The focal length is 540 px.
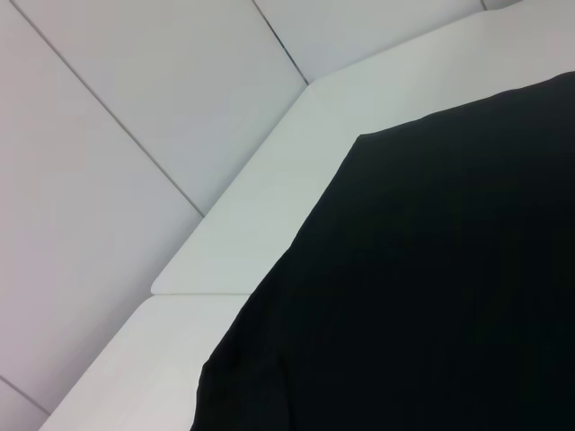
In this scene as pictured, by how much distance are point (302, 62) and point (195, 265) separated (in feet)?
1.670

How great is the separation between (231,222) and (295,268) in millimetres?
263

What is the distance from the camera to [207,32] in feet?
3.227

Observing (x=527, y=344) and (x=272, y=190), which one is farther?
(x=272, y=190)

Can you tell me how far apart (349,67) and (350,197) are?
18.44 inches

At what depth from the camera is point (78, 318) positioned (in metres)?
0.830

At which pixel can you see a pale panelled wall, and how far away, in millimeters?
(136, 108), 892 millimeters

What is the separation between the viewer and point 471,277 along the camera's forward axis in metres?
0.460

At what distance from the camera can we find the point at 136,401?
63.9 cm

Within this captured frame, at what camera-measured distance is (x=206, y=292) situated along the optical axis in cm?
73.8

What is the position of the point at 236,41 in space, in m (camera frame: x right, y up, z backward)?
(-0.104, 0.329, -1.025)

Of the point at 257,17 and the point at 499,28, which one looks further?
the point at 257,17

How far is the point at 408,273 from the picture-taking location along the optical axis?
1.672 feet

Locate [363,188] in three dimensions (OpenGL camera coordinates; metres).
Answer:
(0.089, 0.037, -0.679)

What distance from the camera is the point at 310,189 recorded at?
78.0cm

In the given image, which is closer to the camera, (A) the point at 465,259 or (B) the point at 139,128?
(A) the point at 465,259

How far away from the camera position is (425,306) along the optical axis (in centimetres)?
46.5

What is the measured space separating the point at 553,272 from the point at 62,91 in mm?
709
